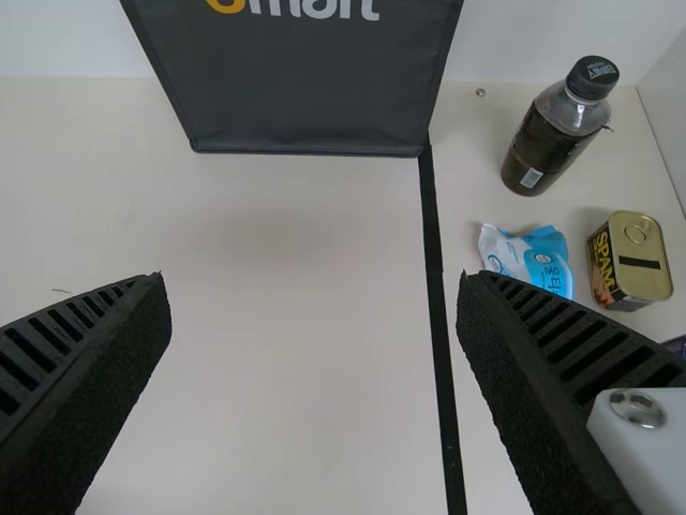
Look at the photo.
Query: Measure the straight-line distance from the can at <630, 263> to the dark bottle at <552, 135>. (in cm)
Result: About 15.9 cm
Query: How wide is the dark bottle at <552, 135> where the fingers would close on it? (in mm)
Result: About 74 mm
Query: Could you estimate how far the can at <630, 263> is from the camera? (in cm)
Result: About 44.2 cm
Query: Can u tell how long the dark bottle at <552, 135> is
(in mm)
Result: About 173 mm
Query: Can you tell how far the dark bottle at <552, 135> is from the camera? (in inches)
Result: About 17.1 in
